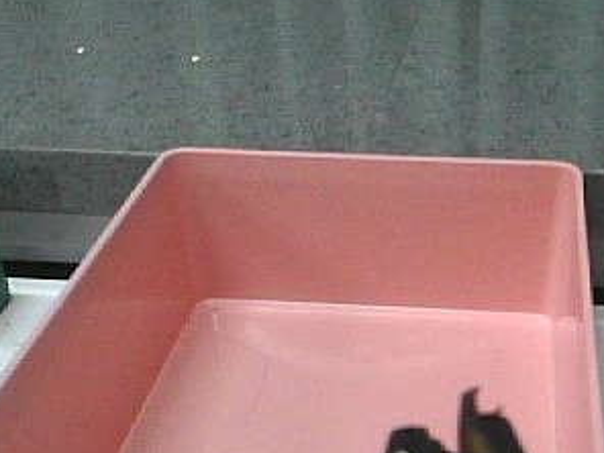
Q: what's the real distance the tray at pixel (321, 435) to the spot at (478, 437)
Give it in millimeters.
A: 419
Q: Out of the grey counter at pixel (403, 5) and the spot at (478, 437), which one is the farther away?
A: grey counter at pixel (403, 5)
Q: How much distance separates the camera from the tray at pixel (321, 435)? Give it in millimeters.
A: 518
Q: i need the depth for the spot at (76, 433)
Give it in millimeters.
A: 476
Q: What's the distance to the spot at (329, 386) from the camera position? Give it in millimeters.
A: 551
